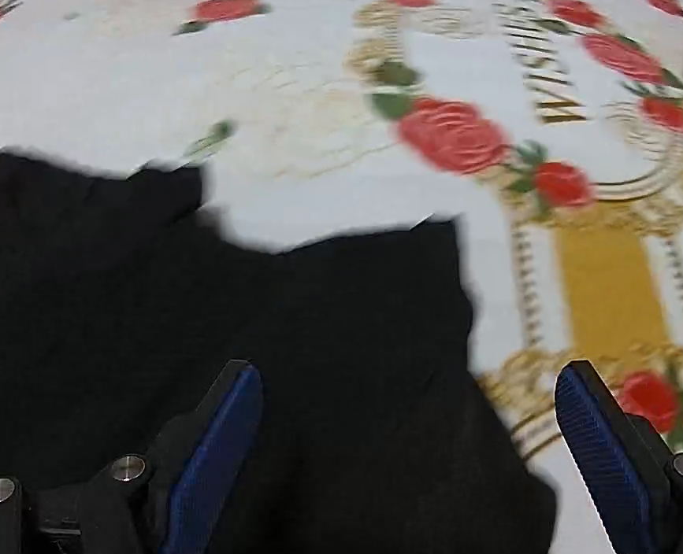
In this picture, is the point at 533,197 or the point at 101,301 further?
the point at 533,197

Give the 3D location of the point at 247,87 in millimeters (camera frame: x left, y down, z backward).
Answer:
(93, -177, -431)

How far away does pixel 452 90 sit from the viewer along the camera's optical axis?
1.403ft

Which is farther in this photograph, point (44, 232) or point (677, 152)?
point (677, 152)

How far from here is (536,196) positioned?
1.155 ft

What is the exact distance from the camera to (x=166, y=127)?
403mm

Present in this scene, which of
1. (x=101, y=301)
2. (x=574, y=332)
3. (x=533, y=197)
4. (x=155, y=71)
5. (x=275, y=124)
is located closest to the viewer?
(x=101, y=301)

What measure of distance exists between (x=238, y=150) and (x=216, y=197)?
0.052 metres

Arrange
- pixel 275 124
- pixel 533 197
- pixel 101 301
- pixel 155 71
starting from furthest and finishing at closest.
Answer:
1. pixel 155 71
2. pixel 275 124
3. pixel 533 197
4. pixel 101 301

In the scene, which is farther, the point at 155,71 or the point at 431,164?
the point at 155,71

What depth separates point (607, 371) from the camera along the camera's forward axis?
0.904ft

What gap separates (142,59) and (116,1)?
0.220 metres

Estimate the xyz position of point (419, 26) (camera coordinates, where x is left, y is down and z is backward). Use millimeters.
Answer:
(-84, -289, -502)

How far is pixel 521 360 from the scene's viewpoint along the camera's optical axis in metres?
0.283

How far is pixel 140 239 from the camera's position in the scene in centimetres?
27.5

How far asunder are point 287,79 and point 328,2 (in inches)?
7.31

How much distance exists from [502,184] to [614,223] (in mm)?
97

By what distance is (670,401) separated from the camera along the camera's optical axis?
0.260 meters

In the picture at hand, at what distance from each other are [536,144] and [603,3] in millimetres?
416

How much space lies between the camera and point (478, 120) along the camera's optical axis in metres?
0.403

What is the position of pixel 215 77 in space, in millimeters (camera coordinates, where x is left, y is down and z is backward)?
(130, -195, -444)

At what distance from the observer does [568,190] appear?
1.170 ft

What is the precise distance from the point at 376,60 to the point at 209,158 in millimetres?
203
